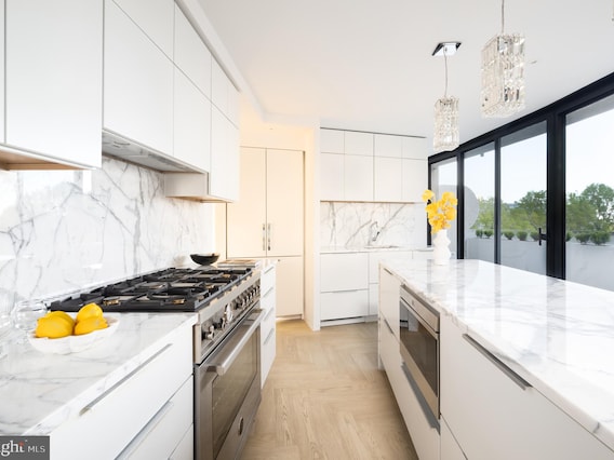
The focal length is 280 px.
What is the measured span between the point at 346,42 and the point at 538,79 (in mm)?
1946

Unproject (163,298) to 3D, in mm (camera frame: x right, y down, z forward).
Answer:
(-580, 280, 1194)

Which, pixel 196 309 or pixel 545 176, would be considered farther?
pixel 545 176

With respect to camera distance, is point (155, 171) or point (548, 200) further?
point (548, 200)

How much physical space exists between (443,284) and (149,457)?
56.0 inches

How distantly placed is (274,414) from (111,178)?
1.81 m

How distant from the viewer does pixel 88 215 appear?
4.66 ft

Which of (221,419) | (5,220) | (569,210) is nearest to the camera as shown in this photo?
(5,220)

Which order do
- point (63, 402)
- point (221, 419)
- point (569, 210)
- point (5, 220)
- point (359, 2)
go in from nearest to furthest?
point (63, 402) < point (5, 220) < point (221, 419) < point (359, 2) < point (569, 210)

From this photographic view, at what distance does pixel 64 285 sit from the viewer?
1.28m

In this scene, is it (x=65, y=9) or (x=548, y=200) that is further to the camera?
(x=548, y=200)

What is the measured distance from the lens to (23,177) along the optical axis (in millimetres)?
1128

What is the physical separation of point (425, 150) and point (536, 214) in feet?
5.61

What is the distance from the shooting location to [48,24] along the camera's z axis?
0.85 m

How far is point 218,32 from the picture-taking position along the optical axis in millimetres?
2027

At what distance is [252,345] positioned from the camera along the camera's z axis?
5.89 ft

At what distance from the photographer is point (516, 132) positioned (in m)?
3.65

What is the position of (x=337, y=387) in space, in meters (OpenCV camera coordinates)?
(0.26, 1.28, 2.31)

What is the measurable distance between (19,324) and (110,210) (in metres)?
0.75

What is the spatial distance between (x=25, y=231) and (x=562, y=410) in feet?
5.64

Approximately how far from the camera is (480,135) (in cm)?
423

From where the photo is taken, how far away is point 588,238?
2767 mm

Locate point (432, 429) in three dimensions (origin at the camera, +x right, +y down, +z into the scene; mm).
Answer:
(565, 889, 1241)
